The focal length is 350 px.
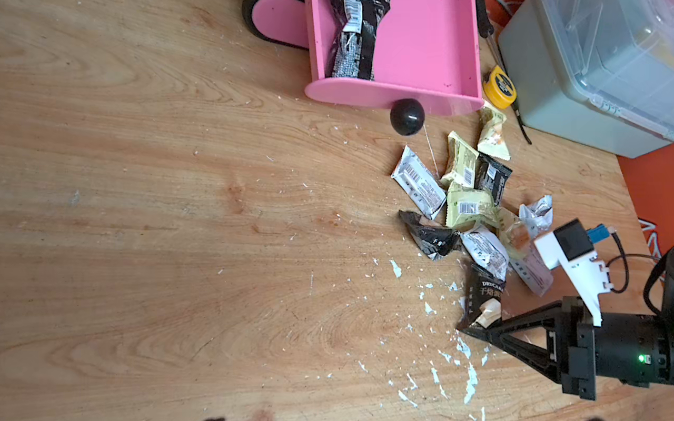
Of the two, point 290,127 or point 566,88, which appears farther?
point 566,88

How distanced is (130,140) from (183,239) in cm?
8.3

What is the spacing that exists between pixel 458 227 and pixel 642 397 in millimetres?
394

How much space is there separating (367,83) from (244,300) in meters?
0.191

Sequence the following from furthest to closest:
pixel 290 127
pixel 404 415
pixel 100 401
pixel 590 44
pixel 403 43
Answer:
pixel 590 44, pixel 290 127, pixel 403 43, pixel 404 415, pixel 100 401

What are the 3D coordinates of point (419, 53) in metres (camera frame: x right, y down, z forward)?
(0.081, -0.140, 0.340)

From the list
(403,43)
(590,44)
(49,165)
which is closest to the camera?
(49,165)

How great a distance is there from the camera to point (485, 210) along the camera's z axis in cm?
41.2

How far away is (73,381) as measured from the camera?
0.780 ft

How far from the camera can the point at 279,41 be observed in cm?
40.9

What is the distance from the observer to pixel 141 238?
28.3 centimetres

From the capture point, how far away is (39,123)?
289 mm

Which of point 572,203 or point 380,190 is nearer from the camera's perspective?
point 380,190

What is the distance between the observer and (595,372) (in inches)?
10.42

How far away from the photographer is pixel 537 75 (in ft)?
1.745

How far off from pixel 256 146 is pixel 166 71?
91 mm

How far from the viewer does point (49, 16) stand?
32.2 cm

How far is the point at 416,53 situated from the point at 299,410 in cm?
31.1

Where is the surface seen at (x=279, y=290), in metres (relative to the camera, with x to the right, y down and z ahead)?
(-0.045, 0.064, 0.305)

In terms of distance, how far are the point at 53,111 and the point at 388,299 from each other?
292mm

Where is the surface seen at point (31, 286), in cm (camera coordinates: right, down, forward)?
(-18.2, 4.5, 25.0)

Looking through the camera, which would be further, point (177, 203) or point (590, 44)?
point (590, 44)

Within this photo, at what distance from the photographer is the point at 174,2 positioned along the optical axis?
1.226ft
